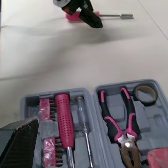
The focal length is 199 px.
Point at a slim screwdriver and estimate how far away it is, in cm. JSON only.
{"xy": [83, 118], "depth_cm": 32.8}
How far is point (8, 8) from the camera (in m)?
0.54
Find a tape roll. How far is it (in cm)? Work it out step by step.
Pixel: (145, 92)
Opposite edges: (136, 87), (155, 102)
Span in pixels = sqrt((155 - 136)**2 + (102 - 87)**2) = 24 px
Physical span ~ 4.4 cm
Distance from the camera = focal length * physical span / span in pixels = 199 * 4.4 / 24 = 36.5 cm
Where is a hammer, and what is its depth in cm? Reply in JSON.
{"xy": [66, 136], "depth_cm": 30.4}
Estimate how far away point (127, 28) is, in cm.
49.8
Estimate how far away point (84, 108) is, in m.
0.34
